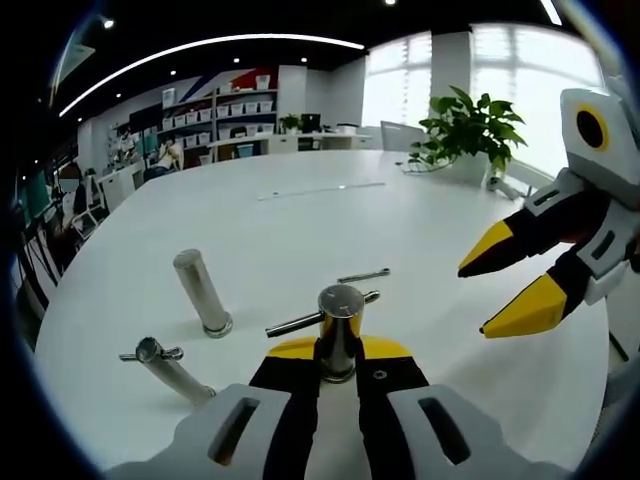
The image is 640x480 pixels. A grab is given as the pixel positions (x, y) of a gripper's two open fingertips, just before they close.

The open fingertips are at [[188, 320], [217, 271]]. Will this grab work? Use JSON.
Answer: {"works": true}

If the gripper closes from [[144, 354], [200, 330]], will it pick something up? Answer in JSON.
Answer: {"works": false, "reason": "misses"}

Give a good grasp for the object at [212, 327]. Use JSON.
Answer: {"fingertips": [[176, 306], [227, 280]]}

